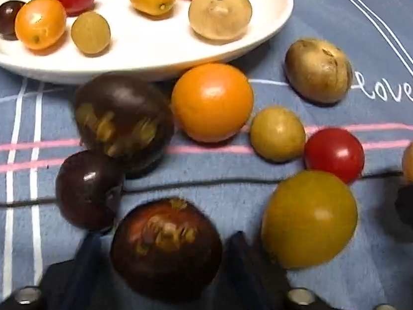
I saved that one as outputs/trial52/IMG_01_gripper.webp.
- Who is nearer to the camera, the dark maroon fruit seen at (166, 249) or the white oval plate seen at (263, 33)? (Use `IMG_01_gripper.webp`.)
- The dark maroon fruit.
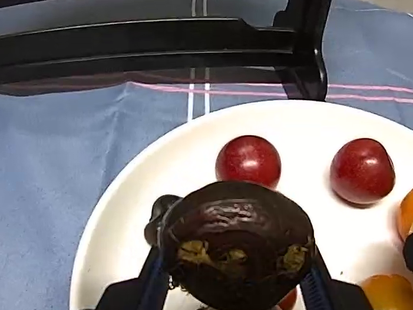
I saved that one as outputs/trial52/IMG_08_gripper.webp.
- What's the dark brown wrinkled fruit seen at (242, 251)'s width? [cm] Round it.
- Approximately 4 cm.
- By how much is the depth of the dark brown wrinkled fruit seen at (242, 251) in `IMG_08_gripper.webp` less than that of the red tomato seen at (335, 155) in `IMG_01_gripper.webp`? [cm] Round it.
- 3 cm.
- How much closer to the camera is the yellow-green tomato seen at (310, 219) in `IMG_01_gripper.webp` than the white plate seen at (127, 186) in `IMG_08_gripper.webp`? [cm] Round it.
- 9 cm.
